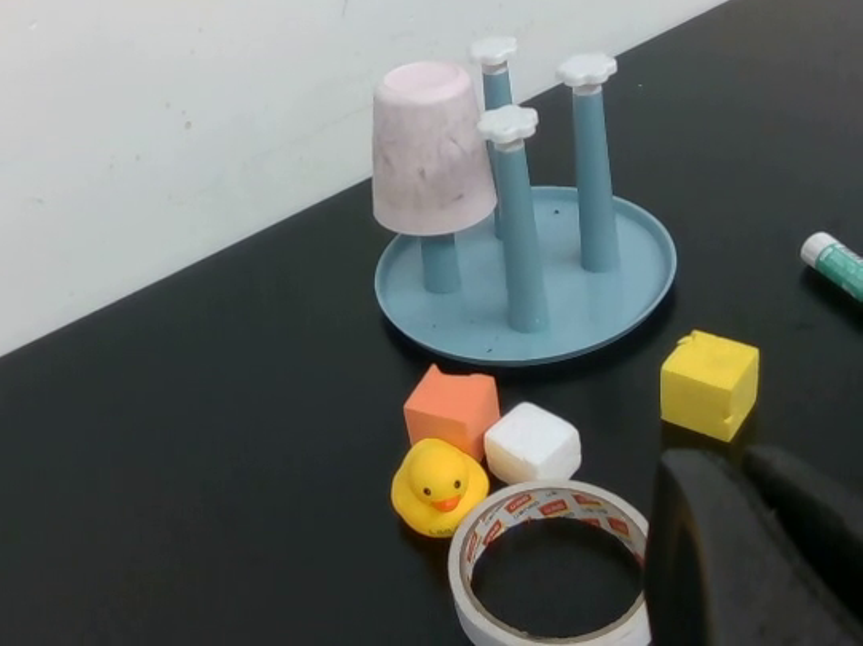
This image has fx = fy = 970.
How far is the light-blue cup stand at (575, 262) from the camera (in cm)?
58.9
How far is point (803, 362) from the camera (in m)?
0.530
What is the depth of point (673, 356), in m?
0.507
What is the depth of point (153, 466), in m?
0.541
